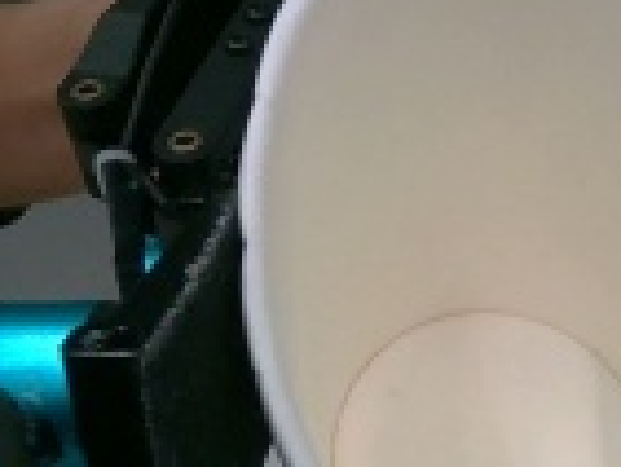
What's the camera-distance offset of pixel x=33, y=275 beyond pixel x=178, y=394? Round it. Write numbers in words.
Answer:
One hundred eighty-seven centimetres
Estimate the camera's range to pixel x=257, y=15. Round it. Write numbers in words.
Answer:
Eighteen centimetres
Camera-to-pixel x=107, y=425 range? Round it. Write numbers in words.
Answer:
Seven centimetres
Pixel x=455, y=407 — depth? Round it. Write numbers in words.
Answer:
Fourteen centimetres
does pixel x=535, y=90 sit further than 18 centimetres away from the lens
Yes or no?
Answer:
No
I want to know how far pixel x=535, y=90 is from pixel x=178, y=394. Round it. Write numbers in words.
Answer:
Six centimetres
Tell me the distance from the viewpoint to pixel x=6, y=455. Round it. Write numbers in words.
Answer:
Seven centimetres
